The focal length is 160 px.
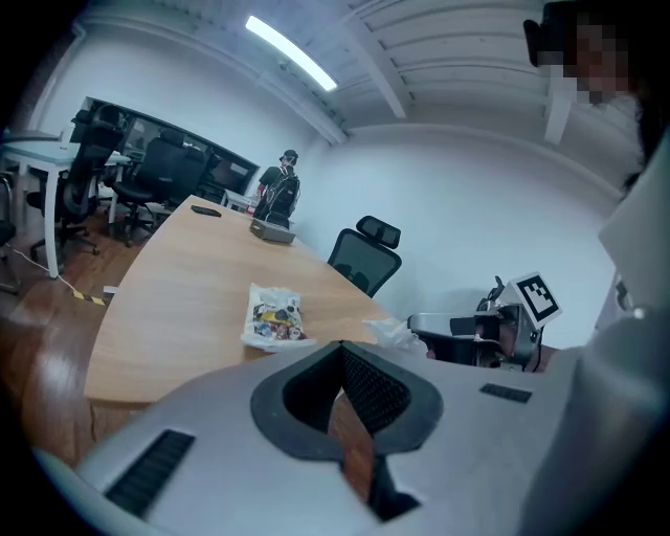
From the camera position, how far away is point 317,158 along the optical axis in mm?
2592

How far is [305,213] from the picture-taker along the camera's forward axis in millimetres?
2537

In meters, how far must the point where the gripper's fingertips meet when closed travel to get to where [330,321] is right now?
0.288

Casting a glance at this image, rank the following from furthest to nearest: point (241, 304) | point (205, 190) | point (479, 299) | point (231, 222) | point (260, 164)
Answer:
point (260, 164) → point (205, 190) → point (479, 299) → point (231, 222) → point (241, 304)

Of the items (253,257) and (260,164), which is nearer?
(253,257)

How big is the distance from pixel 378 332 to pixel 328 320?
217 millimetres

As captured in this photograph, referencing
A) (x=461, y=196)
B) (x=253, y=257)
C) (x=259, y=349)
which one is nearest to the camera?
(x=259, y=349)

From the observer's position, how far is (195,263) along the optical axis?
28.8 centimetres

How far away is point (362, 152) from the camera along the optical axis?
6.624ft

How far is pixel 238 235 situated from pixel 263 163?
2.642m

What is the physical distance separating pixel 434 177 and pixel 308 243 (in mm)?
1824

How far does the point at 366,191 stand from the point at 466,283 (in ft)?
4.860

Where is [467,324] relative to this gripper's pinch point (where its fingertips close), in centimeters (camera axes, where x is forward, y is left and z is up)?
(2.4, -13.0, -0.9)

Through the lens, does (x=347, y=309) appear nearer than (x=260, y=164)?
Yes

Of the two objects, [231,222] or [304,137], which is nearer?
[231,222]

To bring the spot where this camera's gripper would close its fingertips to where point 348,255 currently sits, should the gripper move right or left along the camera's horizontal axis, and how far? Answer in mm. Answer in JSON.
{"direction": "right", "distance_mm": 72}

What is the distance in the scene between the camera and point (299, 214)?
2.625m

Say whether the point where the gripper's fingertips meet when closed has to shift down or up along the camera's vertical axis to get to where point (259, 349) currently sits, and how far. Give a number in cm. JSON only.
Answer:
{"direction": "down", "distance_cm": 7.2}

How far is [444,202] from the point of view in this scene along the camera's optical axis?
49.22 inches

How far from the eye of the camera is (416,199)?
4.709ft

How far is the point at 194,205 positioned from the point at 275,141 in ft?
8.619

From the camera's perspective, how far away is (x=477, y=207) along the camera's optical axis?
1.053m

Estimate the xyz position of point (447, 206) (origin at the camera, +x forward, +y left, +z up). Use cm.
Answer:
(122.9, -100.4, 53.6)

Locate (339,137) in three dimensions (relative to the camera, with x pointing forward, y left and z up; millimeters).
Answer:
(2301, -36, 2213)

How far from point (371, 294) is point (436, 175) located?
1370 millimetres

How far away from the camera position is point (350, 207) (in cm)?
195.5

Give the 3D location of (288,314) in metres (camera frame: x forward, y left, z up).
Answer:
(0.257, 0.084, -0.085)
